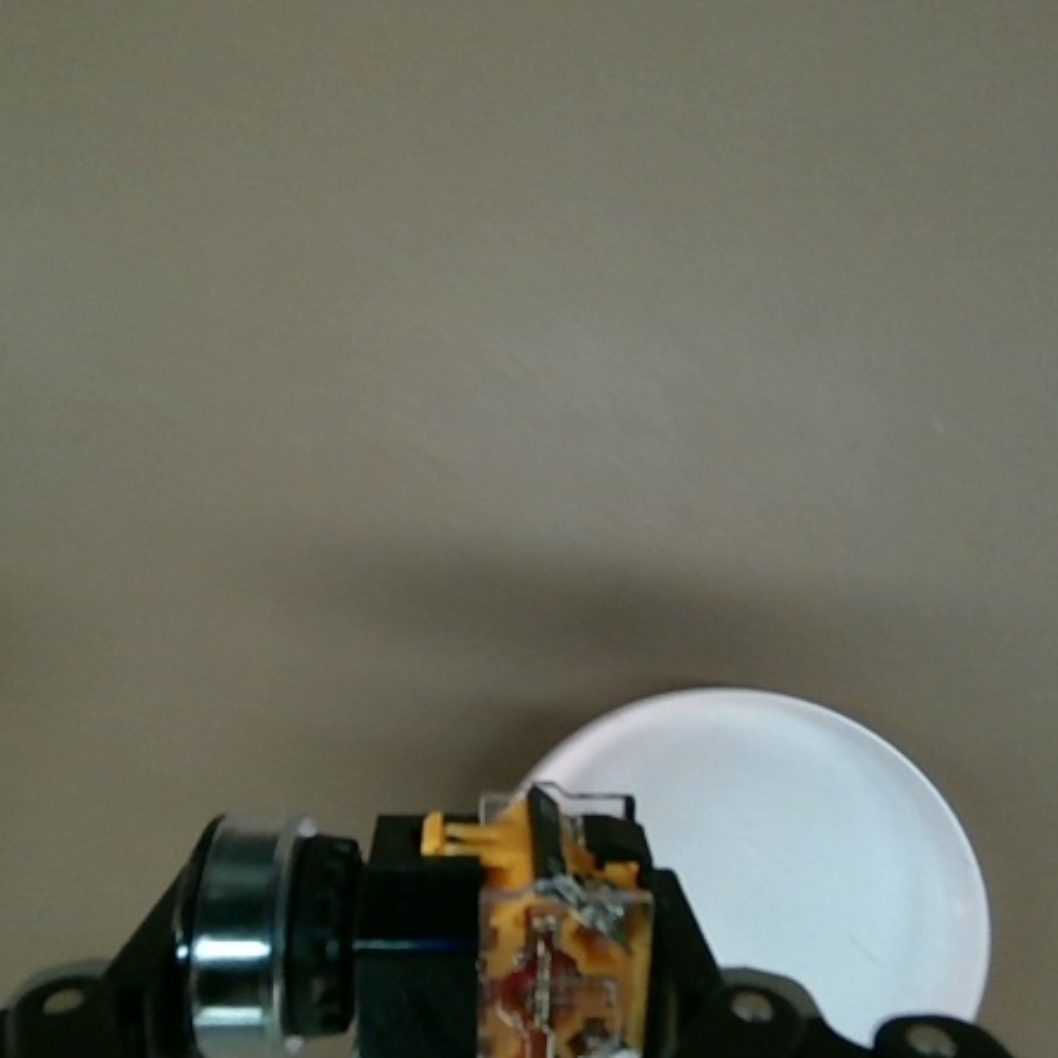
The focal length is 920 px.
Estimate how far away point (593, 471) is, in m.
0.348
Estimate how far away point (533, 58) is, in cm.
33.7
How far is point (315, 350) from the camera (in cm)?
35.9
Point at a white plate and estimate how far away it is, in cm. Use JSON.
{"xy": [828, 866], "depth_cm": 34.8}
